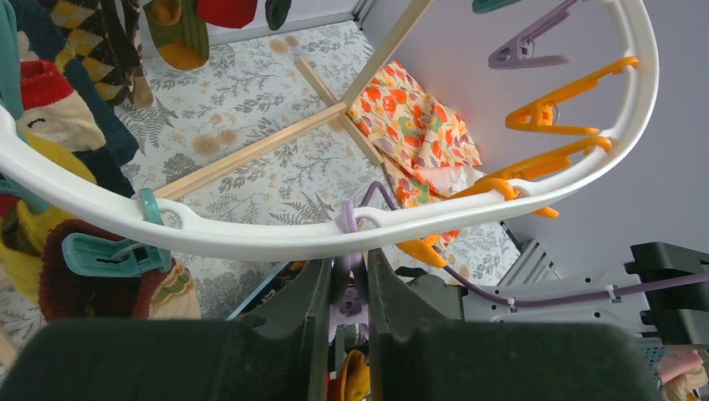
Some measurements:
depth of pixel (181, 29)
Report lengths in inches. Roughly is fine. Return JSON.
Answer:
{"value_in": 19}
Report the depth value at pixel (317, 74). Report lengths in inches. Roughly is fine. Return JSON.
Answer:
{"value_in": 29}
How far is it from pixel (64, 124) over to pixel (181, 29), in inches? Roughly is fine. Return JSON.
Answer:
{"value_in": 14}
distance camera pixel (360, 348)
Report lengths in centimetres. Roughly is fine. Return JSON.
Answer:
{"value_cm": 41}
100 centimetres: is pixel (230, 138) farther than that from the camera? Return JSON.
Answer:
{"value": false}
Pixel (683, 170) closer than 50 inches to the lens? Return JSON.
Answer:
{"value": true}
